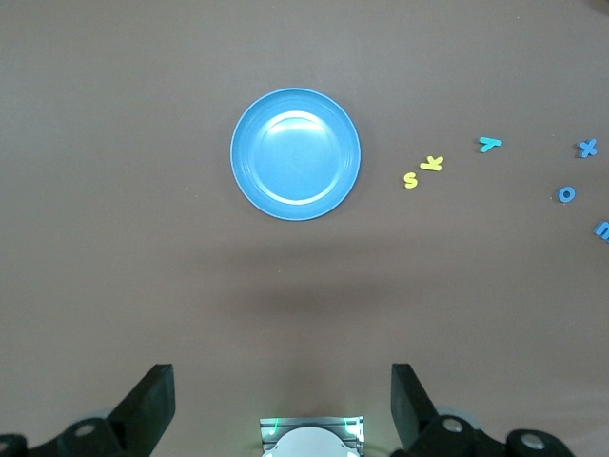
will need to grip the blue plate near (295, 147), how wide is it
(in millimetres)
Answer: 196mm
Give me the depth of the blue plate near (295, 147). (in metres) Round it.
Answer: 0.57m
